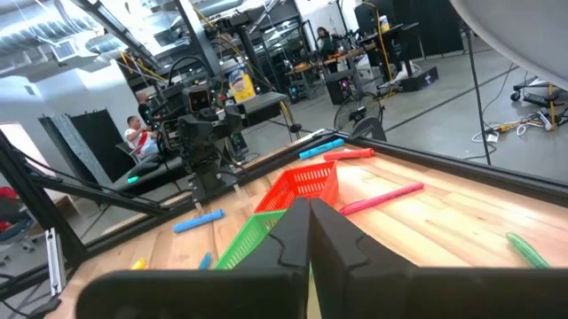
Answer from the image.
Looking down the gripper's axis, the fingertips are behind the pink marker by 30.7cm.
Relative to the jaws, the side-to-side position of the pink marker is 12.0cm right.
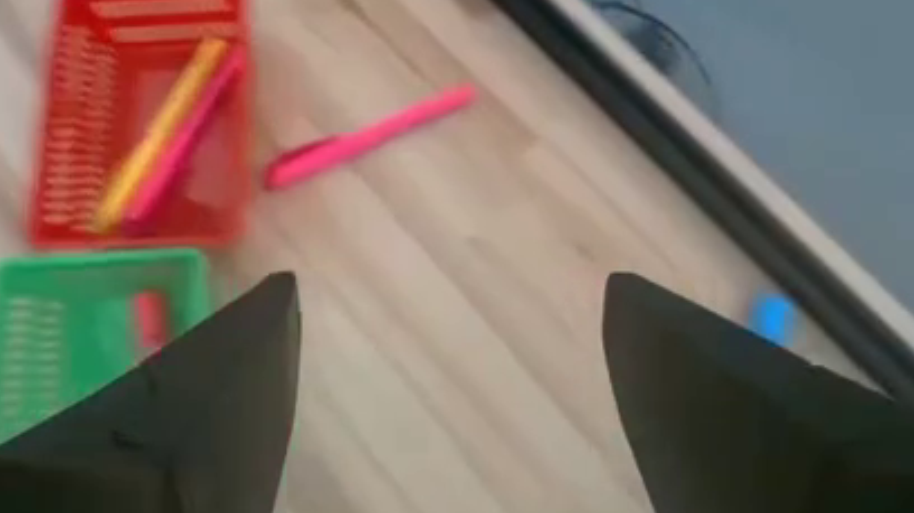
Looking down the gripper's axis, the fingertips are behind the yellow marker seen at (198, 72) by 33.8cm.
Relative to the jaws, the side-to-side position of the yellow marker seen at (198, 72) is 12.6cm left.
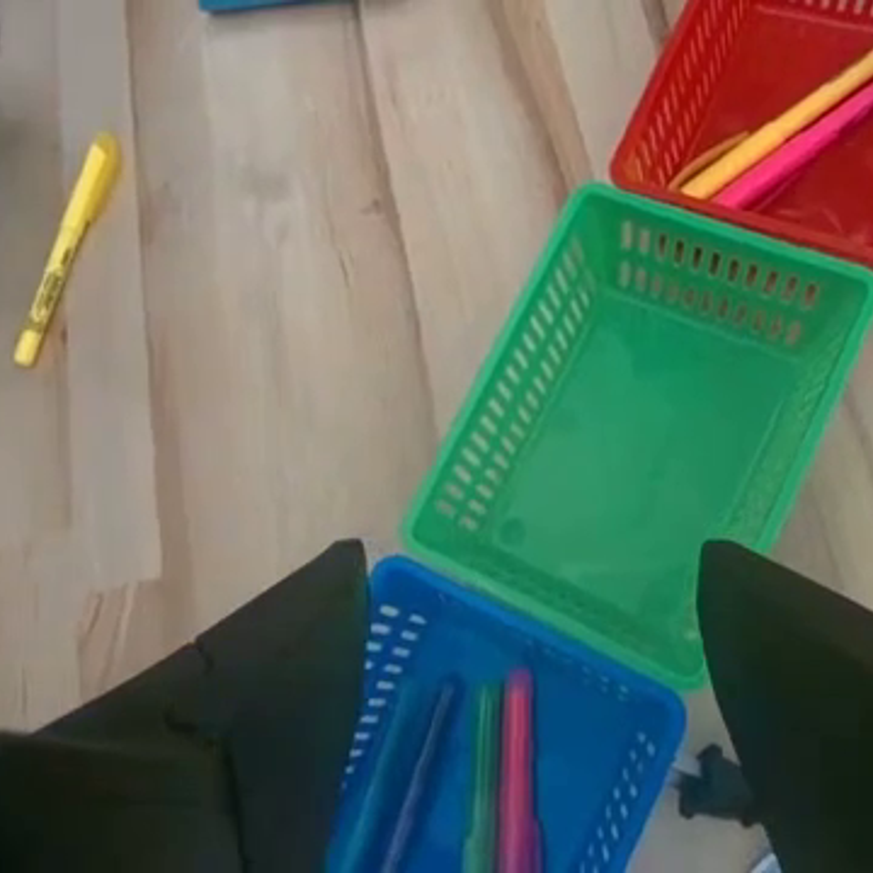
Looking down the gripper's axis, the fingertips are behind the yellow marker seen at (100, 168) by 35.1cm.
Relative to the jaws, the side-to-side position of the yellow marker seen at (100, 168) is 20.8cm left.
